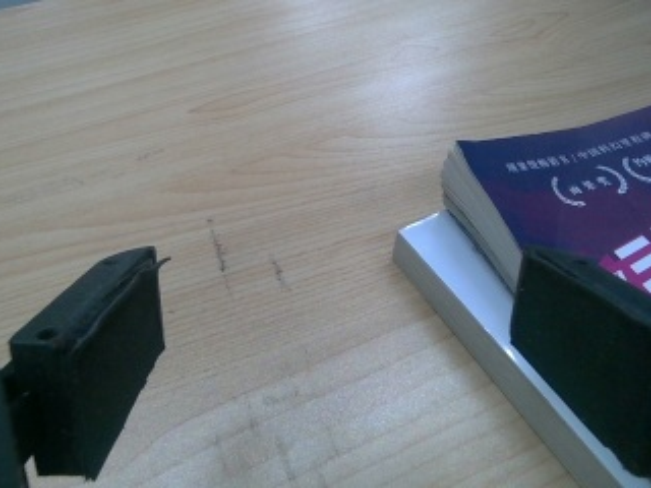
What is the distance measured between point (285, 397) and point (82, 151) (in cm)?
16.7

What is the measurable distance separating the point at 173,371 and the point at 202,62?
0.196m

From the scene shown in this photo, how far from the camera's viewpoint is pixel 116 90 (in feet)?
0.820

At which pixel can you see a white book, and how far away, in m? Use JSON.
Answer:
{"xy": [470, 295], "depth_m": 0.154}

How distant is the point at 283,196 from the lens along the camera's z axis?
0.665 feet

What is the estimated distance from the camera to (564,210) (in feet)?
0.532

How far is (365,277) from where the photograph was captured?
178 millimetres

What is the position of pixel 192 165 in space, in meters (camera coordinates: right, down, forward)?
(-0.066, -0.039, 0.214)

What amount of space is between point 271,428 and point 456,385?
6.4 centimetres

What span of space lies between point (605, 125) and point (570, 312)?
0.145 meters

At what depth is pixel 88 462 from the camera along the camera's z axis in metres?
0.067

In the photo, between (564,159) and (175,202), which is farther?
(175,202)

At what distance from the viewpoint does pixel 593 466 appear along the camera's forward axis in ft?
0.430

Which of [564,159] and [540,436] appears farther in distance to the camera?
[564,159]

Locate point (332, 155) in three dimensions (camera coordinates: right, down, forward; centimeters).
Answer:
(0.3, -4.4, 21.9)

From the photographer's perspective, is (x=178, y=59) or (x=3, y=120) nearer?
(x=3, y=120)

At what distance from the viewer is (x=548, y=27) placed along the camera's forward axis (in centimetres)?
29.0

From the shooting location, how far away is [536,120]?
23.6 centimetres
